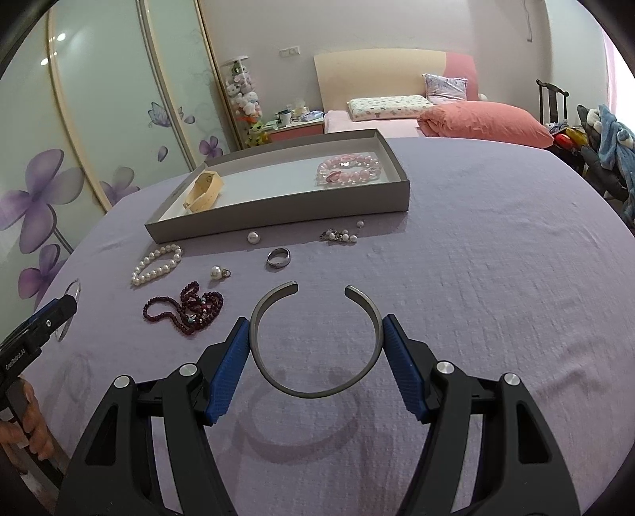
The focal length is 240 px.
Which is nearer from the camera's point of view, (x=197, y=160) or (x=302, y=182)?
(x=302, y=182)

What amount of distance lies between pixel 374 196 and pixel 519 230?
16.2 cm

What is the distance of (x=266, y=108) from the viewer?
1.959 meters

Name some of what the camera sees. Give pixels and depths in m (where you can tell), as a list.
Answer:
- grey tray (278,206): 0.242 m
- silver ring (279,258)
- pearl bracelet (155,264)
- cream watch (203,191)
- dark grey open cuff bracelet (314,391)
- pink bead bracelet (349,169)

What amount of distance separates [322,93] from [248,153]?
1.877 m

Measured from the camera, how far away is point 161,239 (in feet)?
0.934

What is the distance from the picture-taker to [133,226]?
0.367 meters

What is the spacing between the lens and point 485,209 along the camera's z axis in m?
0.220

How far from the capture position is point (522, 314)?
0.426ft

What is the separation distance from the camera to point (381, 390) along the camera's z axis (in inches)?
4.84

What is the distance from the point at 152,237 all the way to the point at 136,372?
0.650 feet

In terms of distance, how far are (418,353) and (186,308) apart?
0.194 m

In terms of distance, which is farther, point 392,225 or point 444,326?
point 392,225

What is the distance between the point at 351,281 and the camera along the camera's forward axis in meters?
0.188

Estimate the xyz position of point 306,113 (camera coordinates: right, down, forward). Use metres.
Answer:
(-0.093, -1.261, 1.876)

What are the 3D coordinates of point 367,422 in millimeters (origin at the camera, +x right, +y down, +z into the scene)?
(27, 91, 110)

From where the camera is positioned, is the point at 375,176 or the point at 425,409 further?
the point at 375,176

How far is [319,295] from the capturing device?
18.3 centimetres
